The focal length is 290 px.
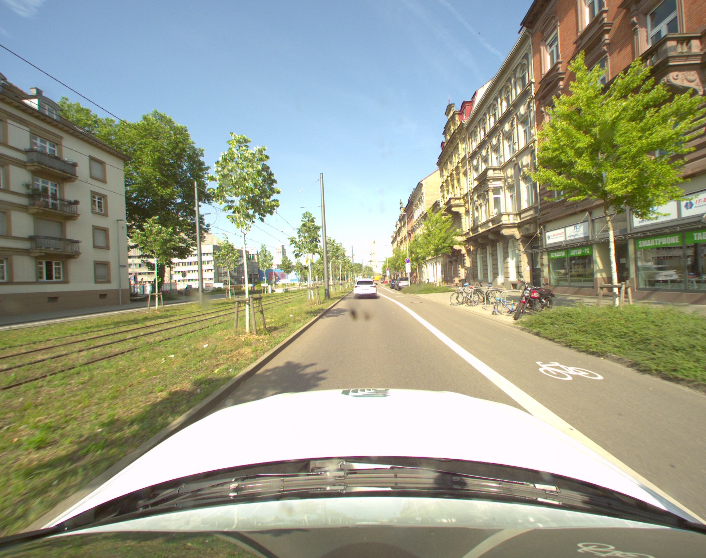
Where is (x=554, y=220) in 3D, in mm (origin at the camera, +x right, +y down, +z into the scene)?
(11595, -3332, 16442)

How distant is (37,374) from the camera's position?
232 inches

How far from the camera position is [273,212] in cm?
795

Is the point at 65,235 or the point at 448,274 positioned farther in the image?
the point at 448,274

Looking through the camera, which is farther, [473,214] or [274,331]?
[473,214]

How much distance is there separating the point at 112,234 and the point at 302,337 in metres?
31.2

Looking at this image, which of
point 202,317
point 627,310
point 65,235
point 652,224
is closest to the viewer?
point 627,310

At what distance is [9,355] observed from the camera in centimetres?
793

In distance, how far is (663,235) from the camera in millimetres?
10412

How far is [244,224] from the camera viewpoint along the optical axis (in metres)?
7.89

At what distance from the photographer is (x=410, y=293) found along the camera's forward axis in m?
26.9

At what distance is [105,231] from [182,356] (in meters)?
30.3

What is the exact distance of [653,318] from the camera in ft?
18.2

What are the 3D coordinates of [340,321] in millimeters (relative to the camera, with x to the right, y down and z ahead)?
(-427, 1530, 10822)

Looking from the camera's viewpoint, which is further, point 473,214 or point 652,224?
point 473,214

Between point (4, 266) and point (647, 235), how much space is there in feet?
121

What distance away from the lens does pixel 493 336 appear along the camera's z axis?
739 centimetres

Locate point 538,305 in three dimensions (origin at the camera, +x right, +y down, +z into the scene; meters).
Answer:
(6.16, 0.85, 9.53)

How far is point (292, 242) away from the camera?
18007 mm

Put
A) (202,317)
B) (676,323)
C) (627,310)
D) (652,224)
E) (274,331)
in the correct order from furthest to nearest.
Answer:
1. (202,317)
2. (652,224)
3. (274,331)
4. (627,310)
5. (676,323)

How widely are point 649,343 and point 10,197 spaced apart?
33945 millimetres

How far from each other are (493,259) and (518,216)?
5442 millimetres

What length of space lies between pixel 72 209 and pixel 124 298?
9.15m
